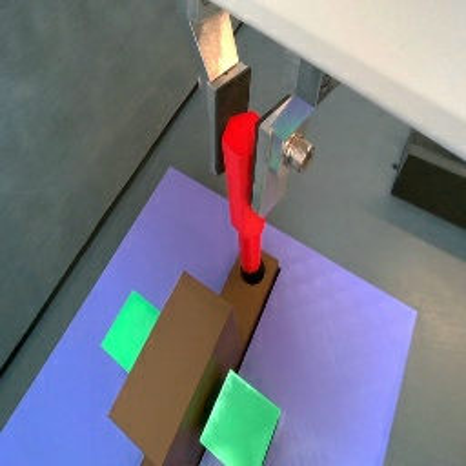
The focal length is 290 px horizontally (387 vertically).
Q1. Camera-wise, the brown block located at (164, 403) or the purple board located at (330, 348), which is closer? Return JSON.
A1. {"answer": "brown block"}

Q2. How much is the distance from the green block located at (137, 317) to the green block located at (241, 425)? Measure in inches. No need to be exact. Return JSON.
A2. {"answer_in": 3}

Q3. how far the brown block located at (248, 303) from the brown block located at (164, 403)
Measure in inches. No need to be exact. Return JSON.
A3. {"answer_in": 4}

